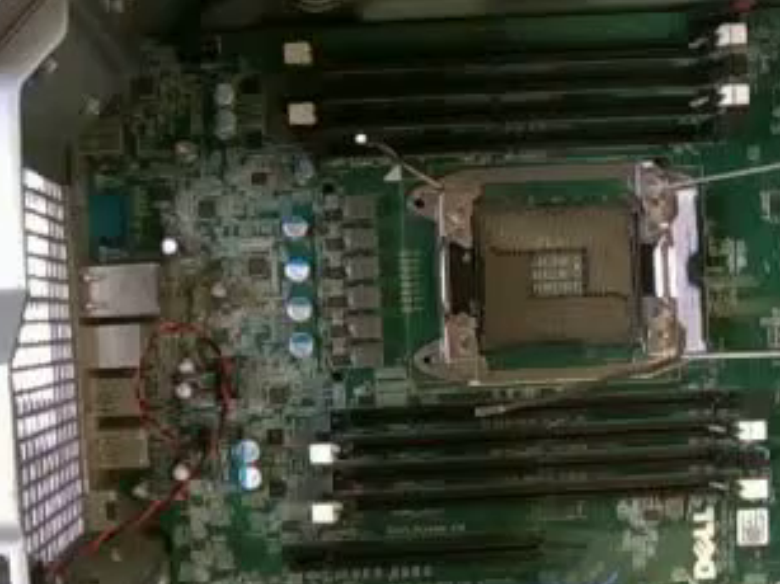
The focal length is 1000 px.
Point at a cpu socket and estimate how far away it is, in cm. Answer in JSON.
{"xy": [562, 262], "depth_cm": 35.6}
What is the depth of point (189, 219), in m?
0.360
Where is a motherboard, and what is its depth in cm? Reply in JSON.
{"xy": [466, 308], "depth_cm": 35.7}
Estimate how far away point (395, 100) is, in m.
0.355
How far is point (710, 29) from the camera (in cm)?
34.5
